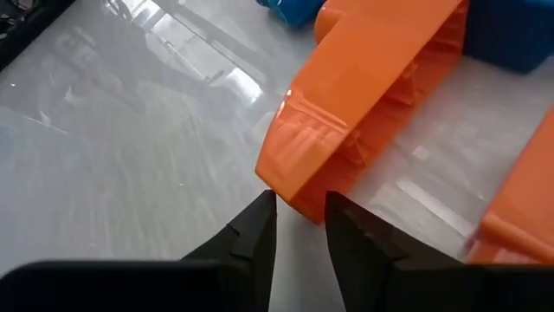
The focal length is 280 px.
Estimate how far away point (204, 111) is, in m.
0.18
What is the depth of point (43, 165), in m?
0.25
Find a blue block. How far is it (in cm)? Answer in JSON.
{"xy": [511, 24], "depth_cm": 9.6}
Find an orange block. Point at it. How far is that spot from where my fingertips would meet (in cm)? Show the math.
Where the fingertips would meet: pixel (303, 203), depth ≈ 10.9 cm
Orange block: pixel (387, 53), depth ≈ 9.5 cm
Ahead = object depth - fingertip depth = 9.5 - 10.9 = -1.4 cm
Right of the fingertips ≈ 2.7 cm
Down from the fingertips ≈ -5.3 cm
Straight-line distance = sqrt(ahead^2 + right^2 + down^2) = sqrt((-1.4)^2 + 2.7^2 + (-5.3)^2) = 6.1 cm
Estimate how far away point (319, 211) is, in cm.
11.1
